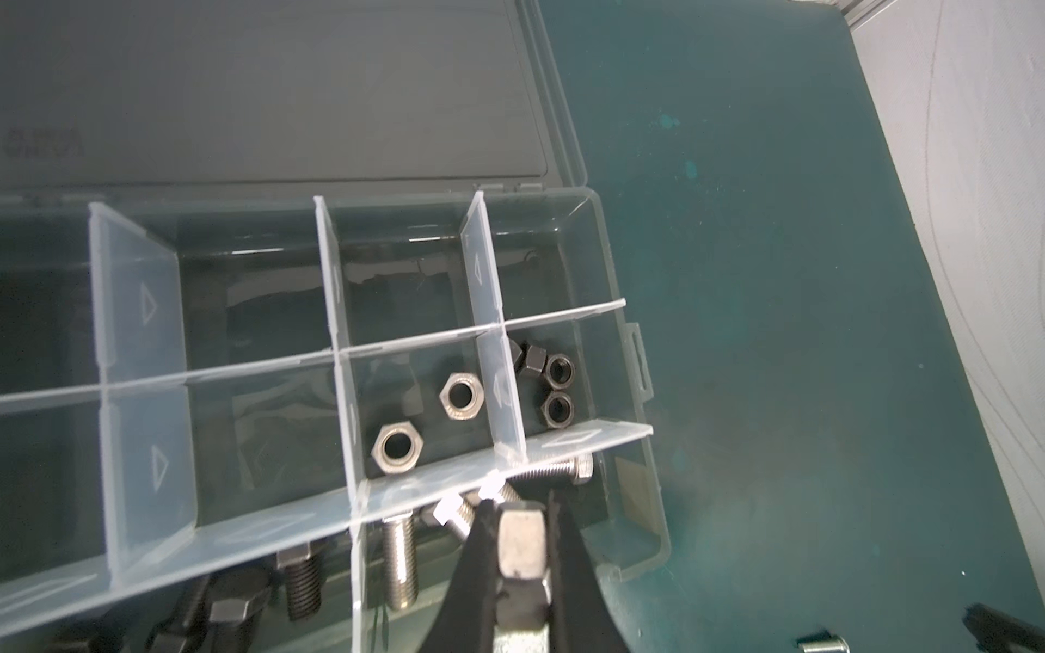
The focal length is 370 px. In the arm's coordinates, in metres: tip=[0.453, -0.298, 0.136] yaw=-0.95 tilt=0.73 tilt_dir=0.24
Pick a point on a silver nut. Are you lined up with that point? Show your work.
Silver nut: at (397, 447)
Spot straight below the gripper: (513, 527)
Error right in the image ≈ -0.027 m
Error up in the image ≈ 0.006 m
Image right, in the arm's axes = (cos(yaw), sin(yaw)) = (cos(-0.95), sin(-0.95)) = (0.582, -0.813)
Image up, in the arm's axes = (-sin(yaw), cos(yaw)) = (0.813, 0.582)
Move = error right · image right + error up · image up = -0.027 · (0.582, -0.813) + 0.006 · (0.813, 0.582) = (-0.011, 0.025) m
Target = tip + move = (0.453, -0.298) + (-0.011, 0.025) = (0.442, -0.273) m
Length of the move = √((-0.011)² + 0.025²) = 0.027 m
Lined up (within 0.02 m)? 0.027 ≥ 0.02, so no
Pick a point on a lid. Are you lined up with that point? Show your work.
Lid: at (266, 98)
Spot straight below the gripper: (513, 527)
Error right in the image ≈ -0.109 m
Error up in the image ≈ 0.188 m
Image right, in the arm's axes = (cos(yaw), sin(yaw)) = (cos(-0.95), sin(-0.95)) = (0.582, -0.813)
Image up, in the arm's axes = (-sin(yaw), cos(yaw)) = (0.813, 0.582)
Move = error right · image right + error up · image up = -0.109 · (0.582, -0.813) + 0.188 · (0.813, 0.582) = (0.089, 0.198) m
Target = tip + move = (0.453, -0.298) + (0.089, 0.198) = (0.542, -0.100) m
Length of the move = √(0.089² + 0.198²) = 0.217 m
Lined up (within 0.02 m)? 0.217 ≥ 0.02, so no
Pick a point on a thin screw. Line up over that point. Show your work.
Thin screw: at (400, 554)
Spot straight below the gripper: (513, 527)
Error right in the image ≈ -0.023 m
Error up in the image ≈ -0.039 m
Image right, in the arm's axes = (cos(yaw), sin(yaw)) = (cos(-0.95), sin(-0.95)) = (0.582, -0.813)
Image up, in the arm's axes = (-sin(yaw), cos(yaw)) = (0.813, 0.582)
Move = error right · image right + error up · image up = -0.023 · (0.582, -0.813) + (-0.039) · (0.813, 0.582) = (-0.045, -0.004) m
Target = tip + move = (0.453, -0.298) + (-0.045, -0.004) = (0.408, -0.302) m
Length of the move = √((-0.045)² + (-0.004)²) = 0.045 m
Lined up before the move (within 0.02 m)? 0.045 ≥ 0.02, so no
